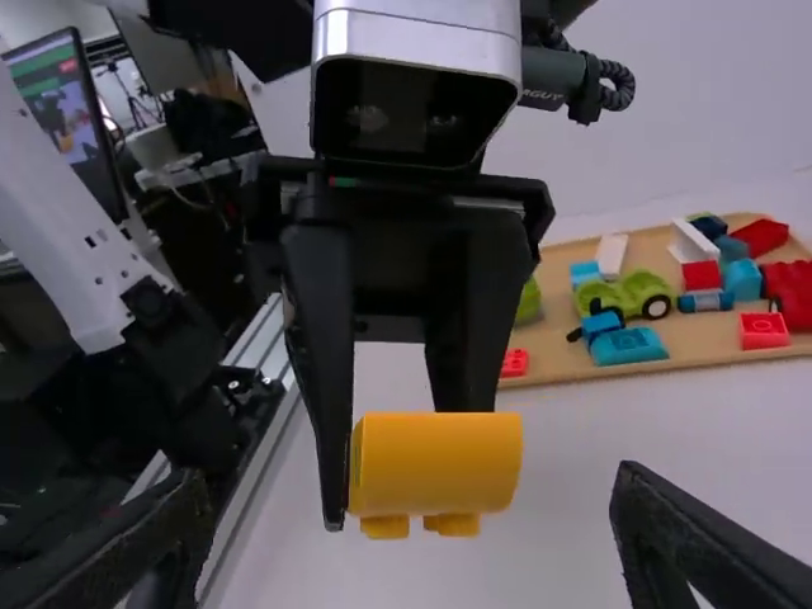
Operator: Before grasping the yellow block near (435, 463), what lateral and vertical alignment move is needed? Answer in a sentence.
Robot: The in-plane displacement between the gripper axis and the yellow block near (435, 463) amounts to 0.004 metres to the right and 0.008 metres up.
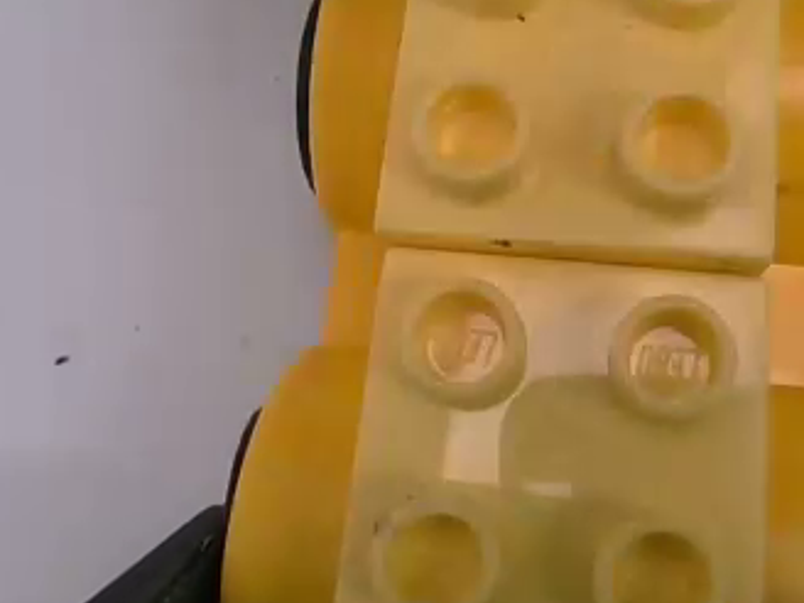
Operator: Before grasping the car near (577, 185), what lateral and vertical alignment move is needed? Answer in a sentence.
Robot: The in-plane displacement between the gripper axis and the car near (577, 185) amounts to 0.003 metres to the right and 0.042 metres up.
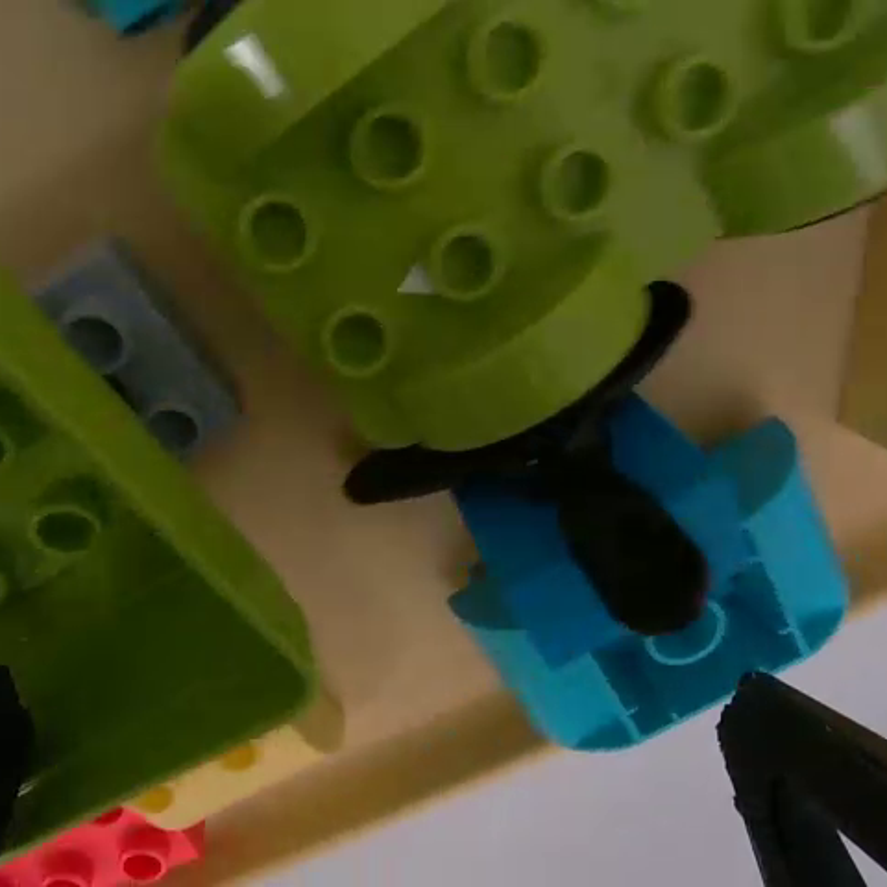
Operator: Before grasping the blue block near (531, 577), what lateral and vertical alignment move is needed? Answer in a sentence.
Robot: The in-plane displacement between the gripper axis and the blue block near (531, 577) amounts to 0.021 metres to the right and 0.017 metres up.
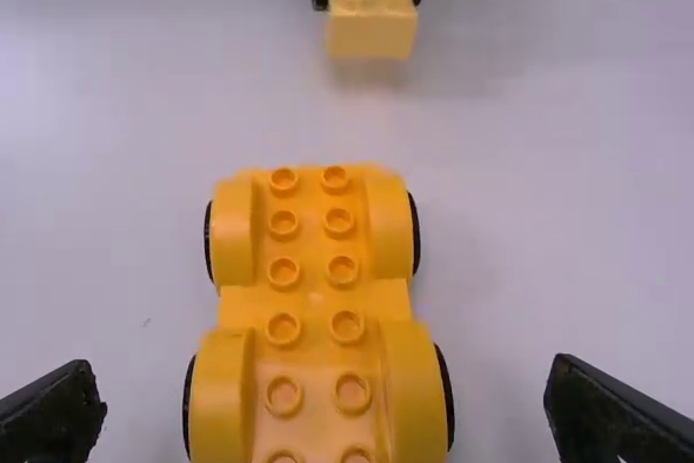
Operator: Before grasping the yellow block near (372, 32), what lateral and vertical alignment move is needed? Answer in a sentence.
Robot: The in-plane displacement between the gripper axis and the yellow block near (372, 32) amounts to 0.019 metres to the right and 0.059 metres up.
